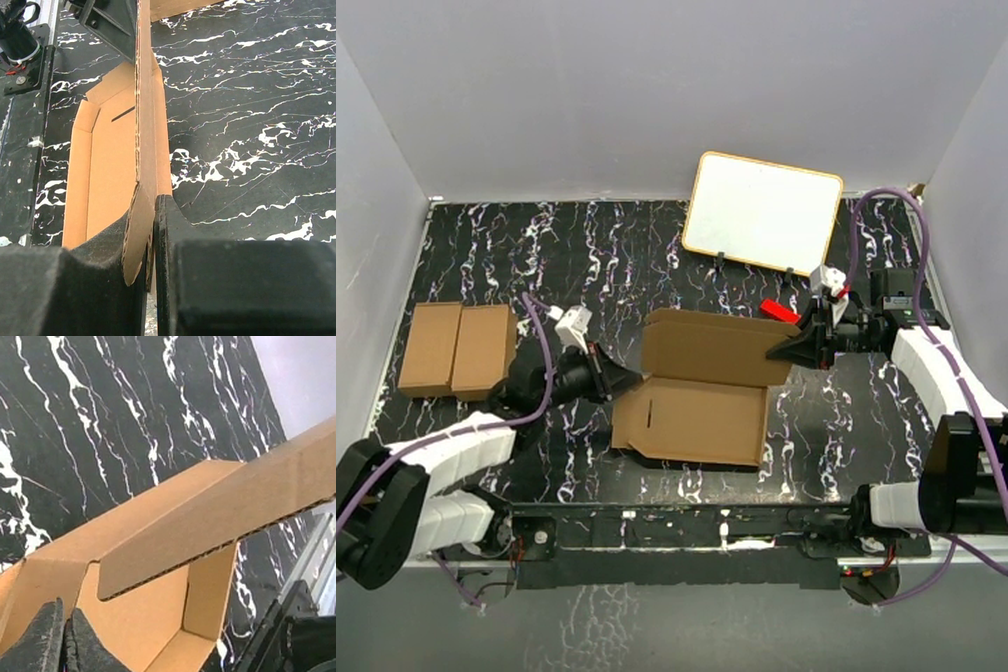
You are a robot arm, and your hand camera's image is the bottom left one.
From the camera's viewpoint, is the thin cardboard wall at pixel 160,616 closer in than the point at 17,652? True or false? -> False.
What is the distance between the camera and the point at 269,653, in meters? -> About 0.494 meters.
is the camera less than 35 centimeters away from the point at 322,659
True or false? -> False.
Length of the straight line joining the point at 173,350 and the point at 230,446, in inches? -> I get 4.6 inches.
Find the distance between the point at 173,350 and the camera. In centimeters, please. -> The depth is 48.7 centimeters.
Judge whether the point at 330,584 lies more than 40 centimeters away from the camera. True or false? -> True.
